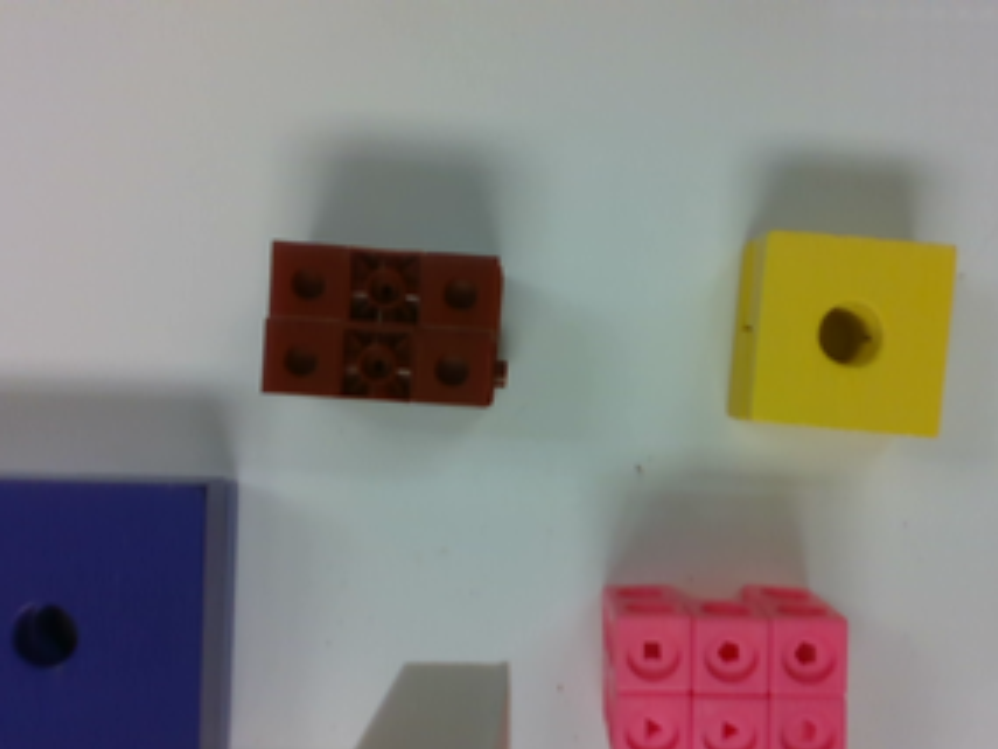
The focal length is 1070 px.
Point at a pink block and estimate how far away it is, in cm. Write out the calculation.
Position in the image: (730, 726)
Opposite edges: (695, 735), (768, 735)
Size in the image = 768 - 695 = 73 px
Real size ≈ 1.9 cm
Depth = focal length · real size / size in the image = 1070 · 1.9 / 73 = 27.8 cm
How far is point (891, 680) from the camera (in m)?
0.315
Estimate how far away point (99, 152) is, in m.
0.301
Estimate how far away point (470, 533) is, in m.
0.309
